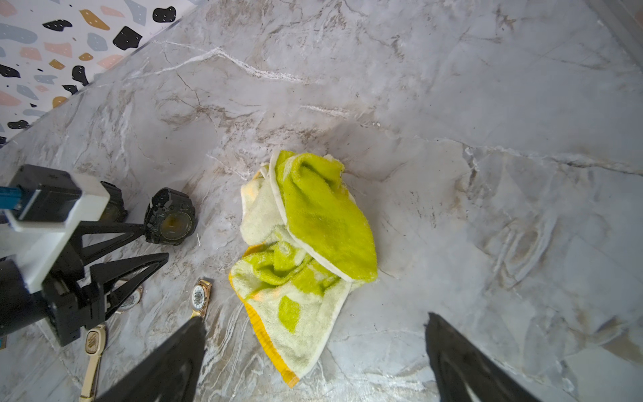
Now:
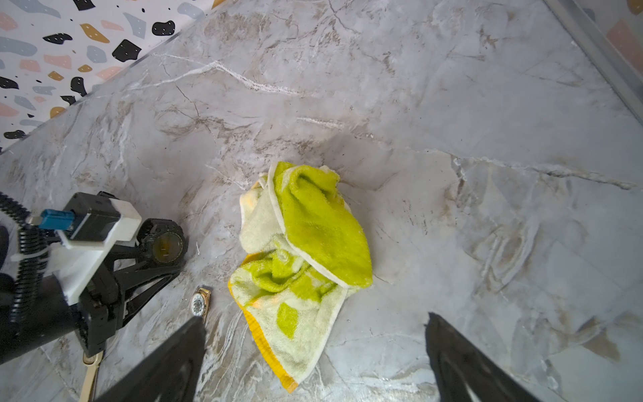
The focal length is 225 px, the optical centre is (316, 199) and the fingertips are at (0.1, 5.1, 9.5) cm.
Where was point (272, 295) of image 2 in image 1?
[274, 288]
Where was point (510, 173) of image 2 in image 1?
[527, 163]
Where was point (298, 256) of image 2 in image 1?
[301, 249]
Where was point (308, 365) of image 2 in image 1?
[310, 360]
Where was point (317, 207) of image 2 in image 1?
[320, 197]
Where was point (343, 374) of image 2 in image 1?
[346, 370]
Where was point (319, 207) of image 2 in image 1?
[322, 197]
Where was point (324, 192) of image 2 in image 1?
[328, 181]
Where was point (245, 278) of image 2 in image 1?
[246, 271]
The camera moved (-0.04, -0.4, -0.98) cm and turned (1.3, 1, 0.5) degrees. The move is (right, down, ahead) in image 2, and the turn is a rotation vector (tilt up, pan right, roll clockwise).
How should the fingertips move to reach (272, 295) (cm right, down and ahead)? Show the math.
Match in image 1: (274, 288)
Lens distortion: small
Without the rotation = (274, 288) rotated by (-1.3, -1, -0.5) degrees = (270, 295)
Shift in x = 270 − 272 = -2 px, too small to triangulate
Estimated depth ≈ 24.6 cm
Right of the camera ≈ -4.8 cm
Down from the camera ≈ 9.8 cm
Offset = (right, down, depth) − fingertips = (-4.8, 9.8, 24.6) − (0.1, 5.1, 9.5) = (-4.9, 4.7, 15.1) cm
Is that point where the fingertips would close? no
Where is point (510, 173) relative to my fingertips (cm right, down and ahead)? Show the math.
Match in image 1: (527, 163)
Lens distortion: small
Without the rotation = (527, 163) rotated by (-1.3, -1, -0.5) degrees = (519, 167)
Shift in x = 519 − 510 = 9 px, too small to triangulate
Estimated depth ≈ 22.1 cm
Right of the camera ≈ 19.1 cm
Down from the camera ≈ -2.4 cm
Offset = (right, down, depth) − fingertips = (19.1, -2.4, 22.1) − (0.1, 5.1, 9.5) = (19.0, -7.5, 12.6) cm
Is that point where the fingertips would close? no
